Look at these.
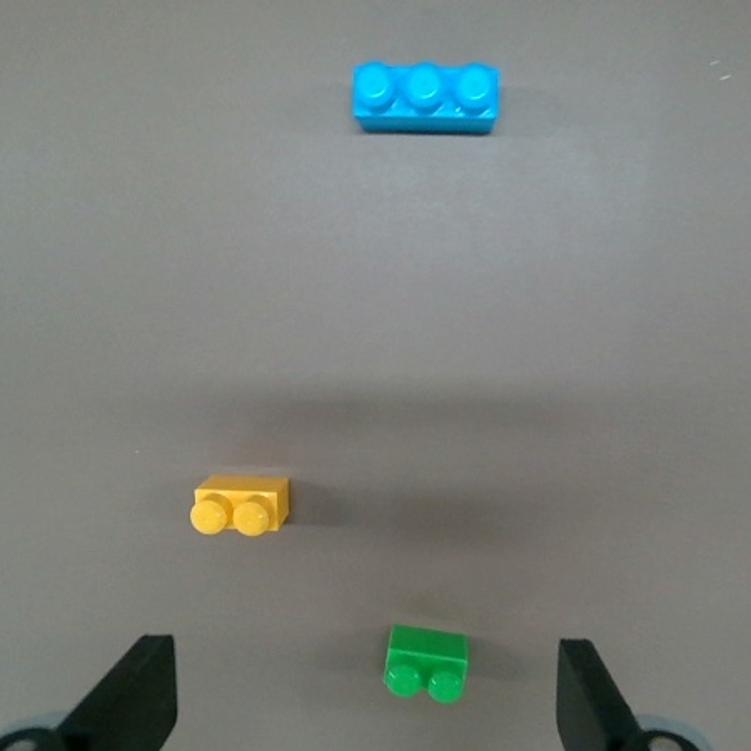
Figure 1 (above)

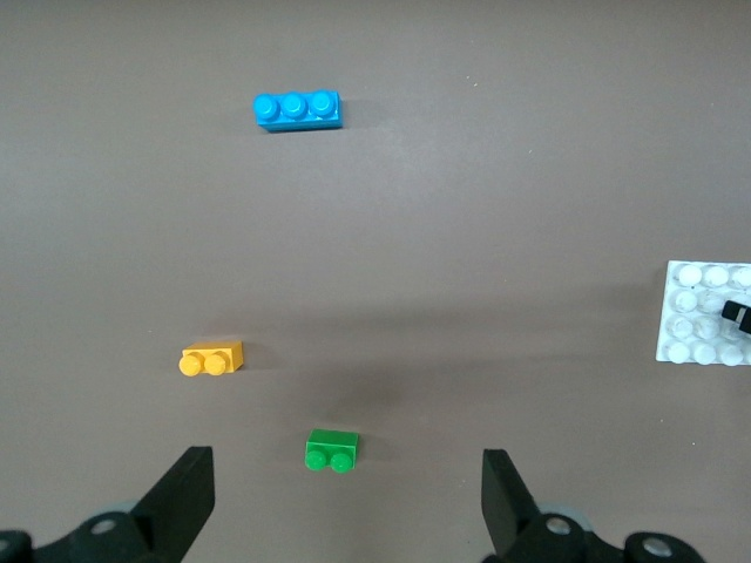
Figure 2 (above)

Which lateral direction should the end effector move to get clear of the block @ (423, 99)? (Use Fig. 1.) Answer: left
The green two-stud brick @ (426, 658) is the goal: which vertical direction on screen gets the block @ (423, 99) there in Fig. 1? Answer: down
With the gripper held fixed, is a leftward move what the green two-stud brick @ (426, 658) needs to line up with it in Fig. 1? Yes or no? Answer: yes
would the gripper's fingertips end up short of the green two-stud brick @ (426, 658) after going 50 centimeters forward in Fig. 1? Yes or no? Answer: no
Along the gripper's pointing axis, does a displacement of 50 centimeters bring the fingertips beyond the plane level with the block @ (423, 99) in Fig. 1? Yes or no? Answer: yes
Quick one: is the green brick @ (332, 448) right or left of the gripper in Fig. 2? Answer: left
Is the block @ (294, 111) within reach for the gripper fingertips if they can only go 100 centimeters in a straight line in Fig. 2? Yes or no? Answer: yes
